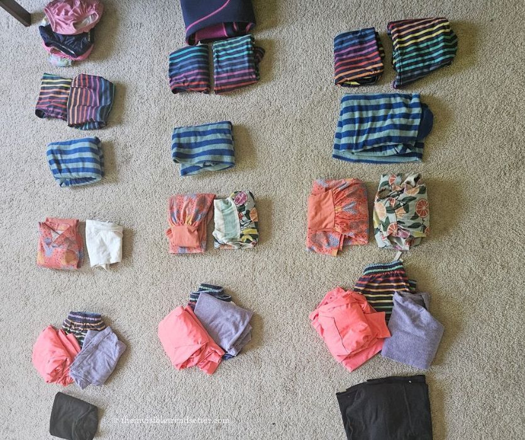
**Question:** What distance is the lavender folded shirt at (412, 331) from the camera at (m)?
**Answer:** 1.282 meters

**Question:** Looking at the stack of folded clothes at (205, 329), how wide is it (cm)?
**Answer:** 27.9 centimeters

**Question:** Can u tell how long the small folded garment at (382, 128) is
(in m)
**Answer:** 0.290 meters

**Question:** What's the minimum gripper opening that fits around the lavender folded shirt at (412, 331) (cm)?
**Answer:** 15.4 centimeters

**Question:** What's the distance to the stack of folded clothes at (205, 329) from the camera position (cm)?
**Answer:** 138.9 centimeters

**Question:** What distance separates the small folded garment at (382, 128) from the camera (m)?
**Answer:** 1.298 meters

